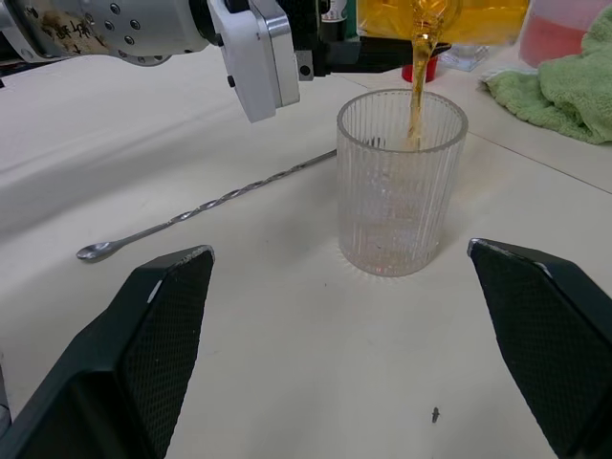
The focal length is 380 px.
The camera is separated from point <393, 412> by 0.181 m.
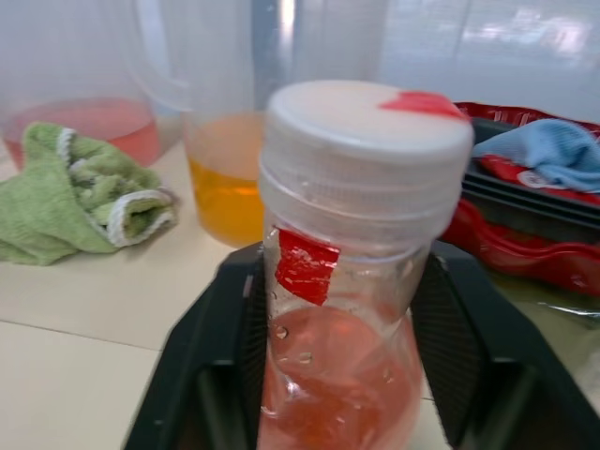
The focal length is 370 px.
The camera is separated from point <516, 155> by 0.275 m.
